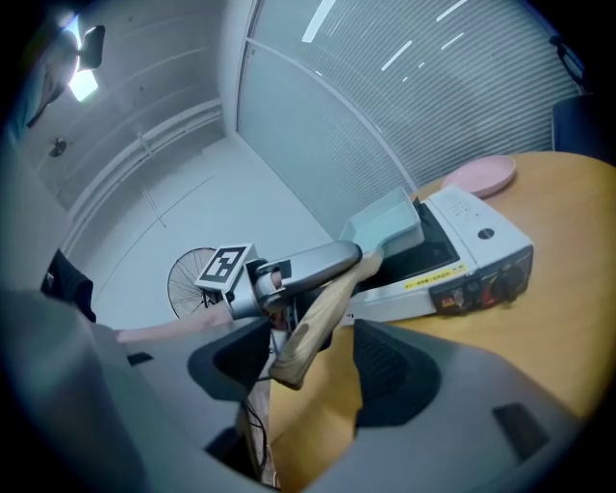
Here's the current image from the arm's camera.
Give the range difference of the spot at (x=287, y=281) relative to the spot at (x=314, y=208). -4.8 feet
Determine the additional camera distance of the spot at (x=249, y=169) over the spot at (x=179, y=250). 1.2 feet
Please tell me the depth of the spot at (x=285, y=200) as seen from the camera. 5.6 feet
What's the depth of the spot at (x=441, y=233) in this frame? 0.6 feet
